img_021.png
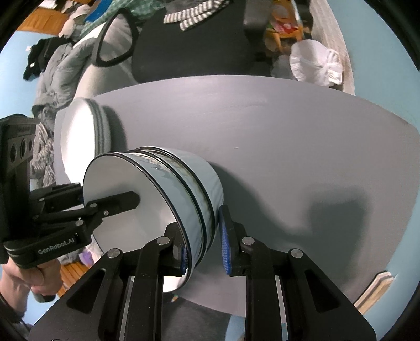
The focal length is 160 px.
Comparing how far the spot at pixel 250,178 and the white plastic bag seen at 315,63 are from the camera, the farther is the white plastic bag seen at 315,63.
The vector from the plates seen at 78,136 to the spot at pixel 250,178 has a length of 35.7 cm.
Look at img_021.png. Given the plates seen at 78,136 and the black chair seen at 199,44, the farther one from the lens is the black chair.
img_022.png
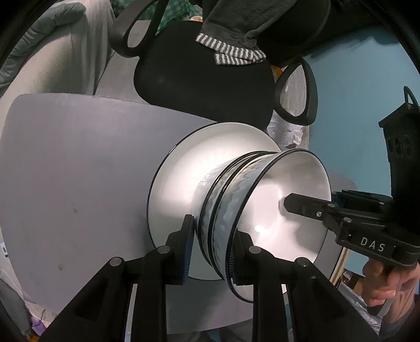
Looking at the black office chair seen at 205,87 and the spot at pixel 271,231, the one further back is the black office chair seen at 205,87.
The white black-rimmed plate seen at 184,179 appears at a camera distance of 13.9 cm.
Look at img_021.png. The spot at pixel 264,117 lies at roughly 15.5 cm from the camera.
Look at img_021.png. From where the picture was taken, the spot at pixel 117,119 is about 23.7 cm away.
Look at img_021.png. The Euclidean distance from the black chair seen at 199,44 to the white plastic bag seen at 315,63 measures 37.4 cm.
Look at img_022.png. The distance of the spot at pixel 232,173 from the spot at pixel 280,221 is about 8.6 cm.
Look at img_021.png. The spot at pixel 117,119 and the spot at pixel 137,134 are 6.1 cm apart.
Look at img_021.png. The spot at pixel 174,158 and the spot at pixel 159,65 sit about 48.6 cm from each other.
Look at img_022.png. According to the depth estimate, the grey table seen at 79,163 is 14.2 cm from the camera.
